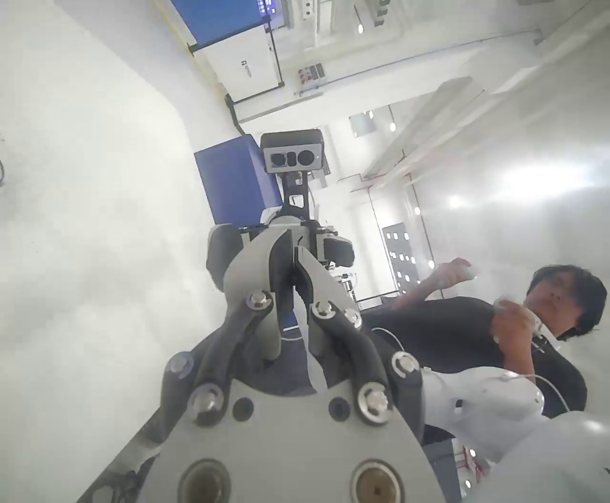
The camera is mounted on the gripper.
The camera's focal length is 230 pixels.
How far back from the lens is the point at [208, 52] (metres)? Round it. Leave out the unit.

3.0

The point at [518, 226] is how far from the camera (metres)? Round it. Leave out the unit.

3.7

Given 0.035 metres, is the point at [318, 318] nearer the camera than that? True or false?

false

Depth-wise, the point at [302, 42] or the point at [176, 105]: which comes first?

point at [176, 105]

Find the distance between the point at [318, 318] and the point at [518, 226]. [metres] Round it. Leave out the unit.

5.3

please estimate depth for the point at [524, 112]
[metres] Round it. Leave out the unit.

3.4

